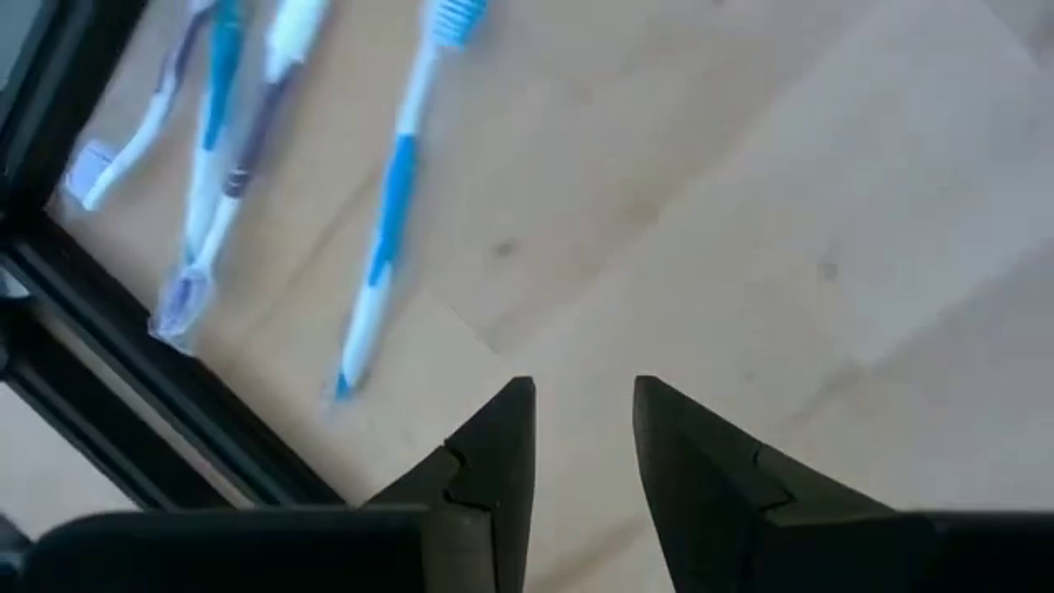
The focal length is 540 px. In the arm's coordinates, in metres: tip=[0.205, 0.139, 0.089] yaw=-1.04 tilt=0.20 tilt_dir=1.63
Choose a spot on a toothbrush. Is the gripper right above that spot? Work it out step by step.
Toothbrush: pixel (448, 33)
Where the gripper would land: (605, 285)
Error right in the picture ≈ -0.057 m
Error up in the picture ≈ 0.090 m
Picture right, in the arm's axes = (cos(yaw), sin(yaw)) = (cos(-1.04), sin(-1.04)) = (0.506, -0.862)
Picture up, in the arm's axes = (-sin(yaw), cos(yaw)) = (0.862, 0.506)
Move = error right × picture right + error up × picture up = -0.057 × (0.506, -0.862) + 0.090 × (0.862, 0.506) = (0.049, 0.095) m
Goal = tip + move = (0.205, 0.139) + (0.049, 0.095) = (0.254, 0.234) m
Distance to move = √(0.049² + 0.095²) = 0.107 m
Lined up (within 0.02 m)? 0.107 ≥ 0.02, so no
